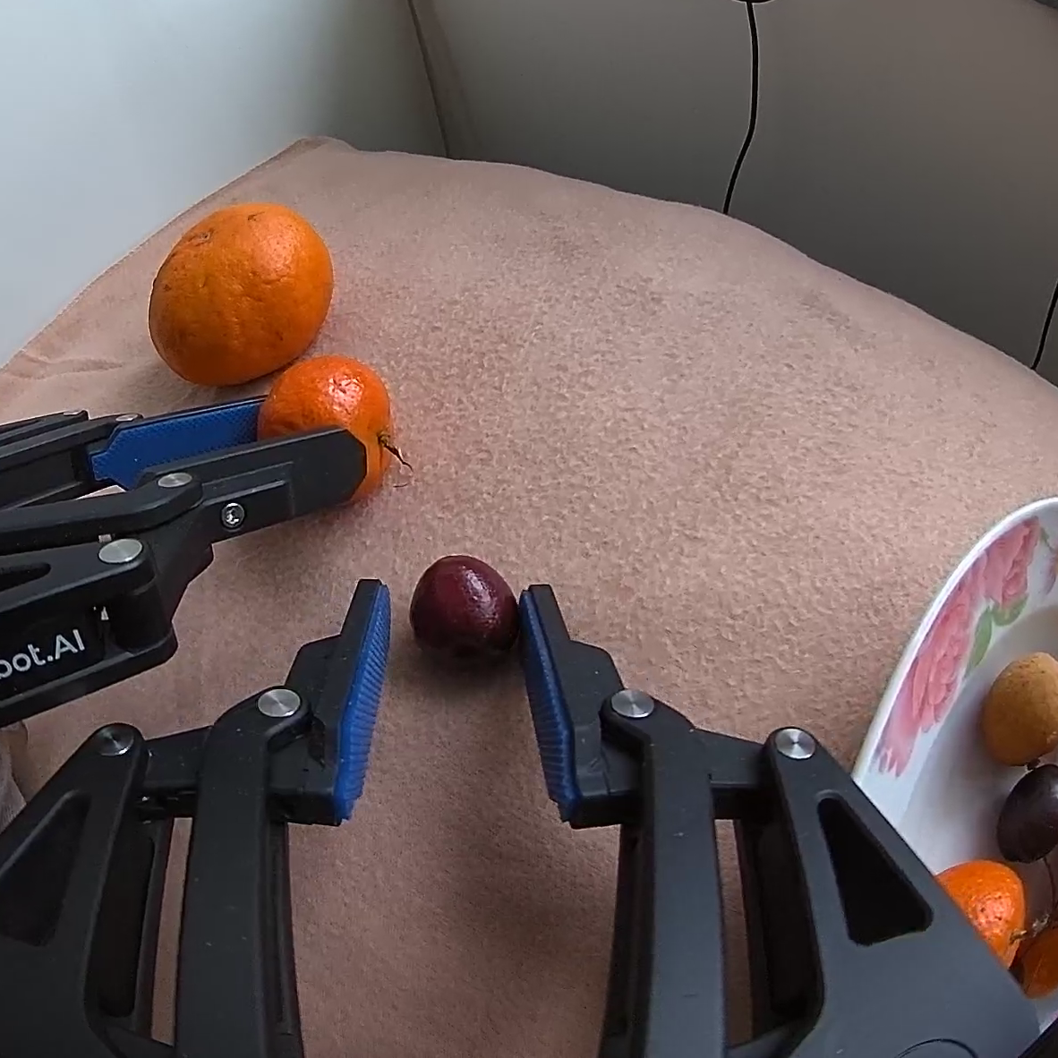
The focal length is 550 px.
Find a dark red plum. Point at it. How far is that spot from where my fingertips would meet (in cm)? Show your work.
Where the fingertips would meet: at (452, 611), depth ≈ 12.9 cm
Dark red plum: at (464, 607), depth ≈ 11.3 cm
Ahead = object depth - fingertip depth = 11.3 - 12.9 = -1.6 cm
Right of the fingertips ≈ 0.2 cm
Down from the fingertips ≈ -0.6 cm
Distance = sqrt(ahead^2 + right^2 + down^2) = sqrt((-1.6)^2 + 0.2^2 + (-0.6)^2) = 1.7 cm
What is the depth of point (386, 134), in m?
0.390
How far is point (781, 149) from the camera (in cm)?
24.9
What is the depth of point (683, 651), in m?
0.112
